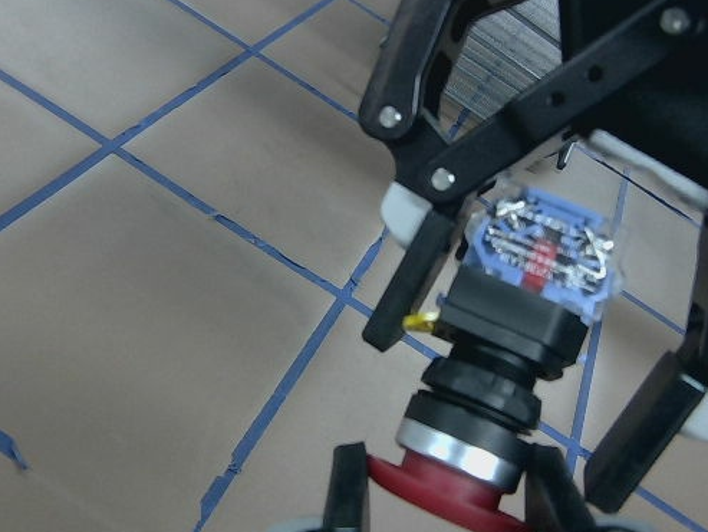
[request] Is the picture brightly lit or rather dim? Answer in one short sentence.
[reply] The picture is rather dim, with muted colours.
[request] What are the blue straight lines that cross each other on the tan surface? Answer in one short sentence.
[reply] They look like strips of blue tape laid out in a grid.
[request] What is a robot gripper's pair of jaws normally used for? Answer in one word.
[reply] Grasping
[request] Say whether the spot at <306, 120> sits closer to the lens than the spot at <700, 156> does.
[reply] No
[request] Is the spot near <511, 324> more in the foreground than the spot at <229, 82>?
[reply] Yes
